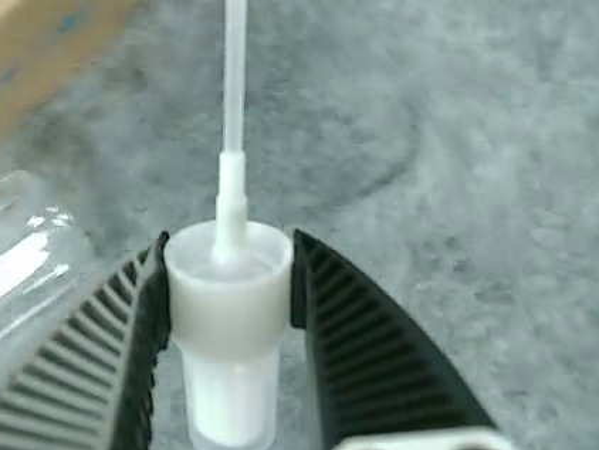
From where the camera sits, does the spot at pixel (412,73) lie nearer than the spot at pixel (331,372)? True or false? false
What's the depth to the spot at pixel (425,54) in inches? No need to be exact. 7 inches
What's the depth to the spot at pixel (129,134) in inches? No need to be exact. 8 inches
